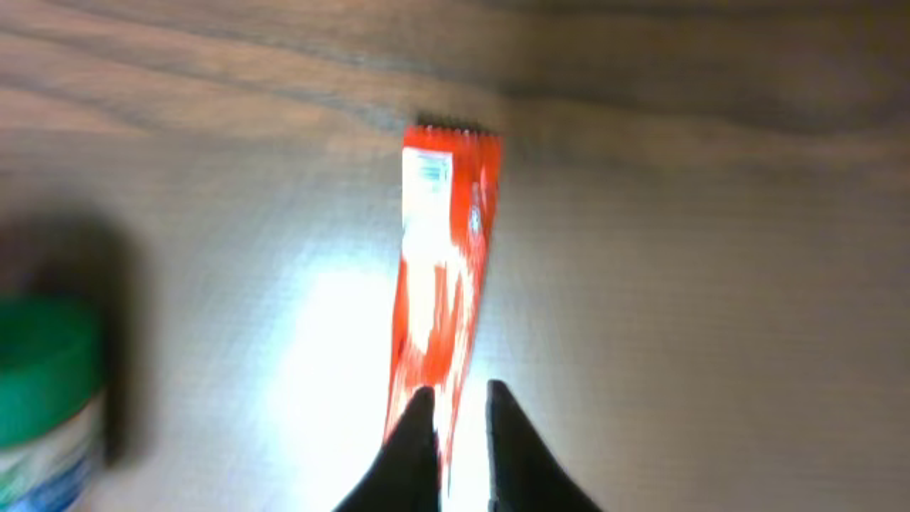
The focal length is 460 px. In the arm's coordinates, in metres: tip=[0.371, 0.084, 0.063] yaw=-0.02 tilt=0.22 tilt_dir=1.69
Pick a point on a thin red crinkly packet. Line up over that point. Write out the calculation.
Thin red crinkly packet: at (450, 157)
Going straight down, the gripper lands at: (457, 315)
Error right in the image ≈ -0.003 m
Error up in the image ≈ 0.054 m
Image right, in the arm's axes = (cos(yaw), sin(yaw)) = (cos(-0.02), sin(-0.02)) = (1.000, -0.020)
Image up, in the arm's axes = (-sin(yaw), cos(yaw)) = (0.020, 1.000)
Move = error right × image right + error up × image up = -0.003 × (1.000, -0.020) + 0.054 × (0.020, 1.000) = (-0.002, 0.054) m
Target = tip + move = (0.371, 0.084) + (-0.002, 0.054) = (0.369, 0.138) m
Distance to move = √((-0.002)² + 0.054²) = 0.054 m
Lined up before moving (within 0.02 m)? 0.054 ≥ 0.02, so no
